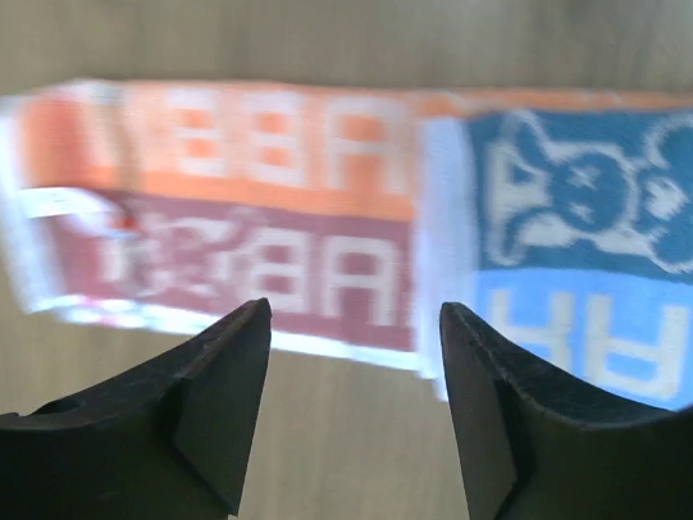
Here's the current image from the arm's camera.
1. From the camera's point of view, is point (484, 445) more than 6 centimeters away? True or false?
true
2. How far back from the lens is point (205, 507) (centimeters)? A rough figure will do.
Roughly 10 centimeters.
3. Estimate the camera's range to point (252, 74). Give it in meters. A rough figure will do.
Its depth is about 0.23 meters.
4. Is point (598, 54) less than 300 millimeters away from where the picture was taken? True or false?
true
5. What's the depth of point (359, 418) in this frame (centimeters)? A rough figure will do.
27 centimeters.
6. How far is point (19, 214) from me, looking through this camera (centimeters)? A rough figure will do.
Point (19, 214) sits about 27 centimeters away.
